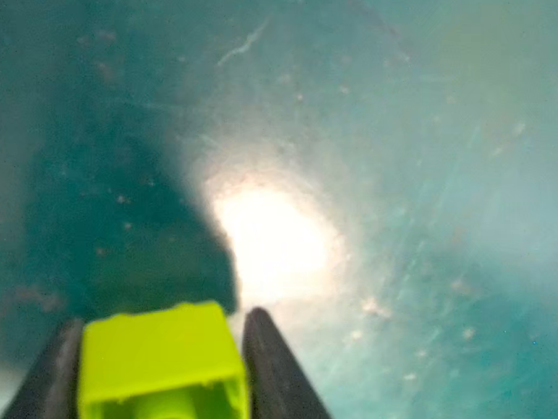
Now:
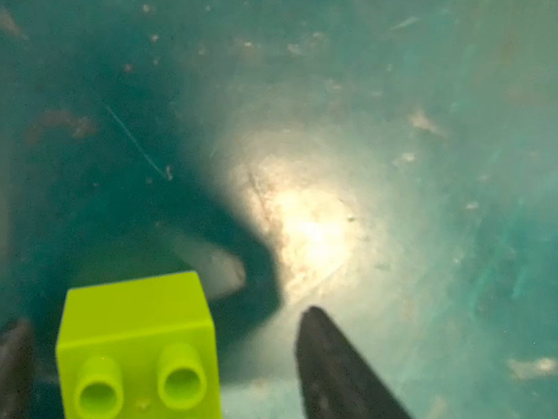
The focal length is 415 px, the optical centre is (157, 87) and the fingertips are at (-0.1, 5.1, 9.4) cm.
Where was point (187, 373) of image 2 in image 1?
out of view
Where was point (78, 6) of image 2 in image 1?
[55, 194]
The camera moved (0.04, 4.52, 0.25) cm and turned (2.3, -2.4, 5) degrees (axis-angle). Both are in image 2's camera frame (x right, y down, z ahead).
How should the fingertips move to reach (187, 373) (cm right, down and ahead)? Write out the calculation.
Same point in image 1: out of view, so can't triangulate
Depth by eye ≈ 8.5 cm
Right of the camera ≈ 0.6 cm
Down from the camera ≈ 5.4 cm
Offset = (right, down, depth) − fingertips = (0.6, 5.4, 8.5) − (-0.1, 5.1, 9.4) = (0.7, 0.3, -0.9) cm
Between the fingers? yes
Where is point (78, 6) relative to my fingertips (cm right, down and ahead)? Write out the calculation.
Same point in image 1: (55, 194)
Lens distortion: small
With the camera's turn undone = (55, 194) rotated by (-2.3, 2.4, -5) degrees = (83, 219)
Disparity in y = 219 − 6 = 213 px
Pixels from centre = 219 − 87 = 132 px
Depth = (focal length × move down − pixels from centre × move ahead) / disparity = (415 × 4.52 − 132 × 0.25) / 213 = (1875.8 − 33) / 213 = 1842.8 / 213 = 8.7 cm
Right of the camera = (x − centre x) × depth / focal length = (78 − 157) × 8.7 / 415 = -1.7 cm
Down from the camera = (y − centre y) × depth / focal length = (6 − 87) × 8.7 / 415 = -1.7 cm
Offset = (right, down, depth) − fingertips = (-1.7, -1.7, 8.7) − (-0.1, 5.1, 9.4) = (-1.6, -6.8, -0.7) cm
Between the fingers? no
